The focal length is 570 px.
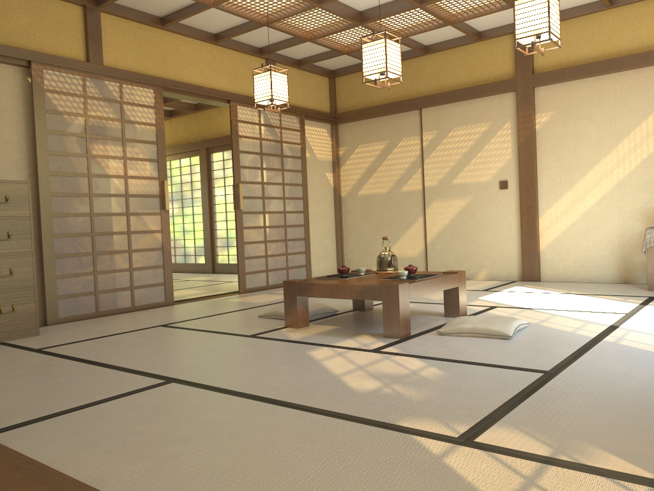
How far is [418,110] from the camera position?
7462mm

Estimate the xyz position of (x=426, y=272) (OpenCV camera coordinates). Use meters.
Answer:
(0.80, 0.21, 4.53)

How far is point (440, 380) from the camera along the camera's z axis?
2642mm

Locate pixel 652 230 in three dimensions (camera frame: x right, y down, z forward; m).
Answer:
(3.02, -0.14, 5.26)

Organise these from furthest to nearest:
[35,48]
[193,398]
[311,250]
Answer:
1. [311,250]
2. [35,48]
3. [193,398]

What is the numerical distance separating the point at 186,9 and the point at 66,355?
370 cm

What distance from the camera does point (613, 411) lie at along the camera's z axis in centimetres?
212

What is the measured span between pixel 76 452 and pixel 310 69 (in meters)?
6.66

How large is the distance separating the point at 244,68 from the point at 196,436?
565cm

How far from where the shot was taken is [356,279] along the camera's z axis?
13.6 feet

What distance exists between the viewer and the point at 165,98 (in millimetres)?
9416

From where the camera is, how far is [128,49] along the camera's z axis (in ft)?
18.6

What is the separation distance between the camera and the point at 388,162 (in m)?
7.79

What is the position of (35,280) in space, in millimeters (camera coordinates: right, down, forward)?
(-2237, 267, 4346)

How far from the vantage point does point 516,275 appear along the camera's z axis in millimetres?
6749

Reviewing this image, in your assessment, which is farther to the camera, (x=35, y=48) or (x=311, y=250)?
(x=311, y=250)

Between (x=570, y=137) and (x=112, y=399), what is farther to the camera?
(x=570, y=137)

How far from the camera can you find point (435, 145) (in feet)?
24.0

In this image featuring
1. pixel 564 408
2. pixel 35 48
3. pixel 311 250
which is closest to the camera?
pixel 564 408

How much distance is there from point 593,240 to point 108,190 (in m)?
5.08

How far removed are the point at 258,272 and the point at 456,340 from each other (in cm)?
378

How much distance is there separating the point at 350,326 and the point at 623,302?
2342 millimetres

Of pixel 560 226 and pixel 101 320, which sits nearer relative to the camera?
pixel 101 320
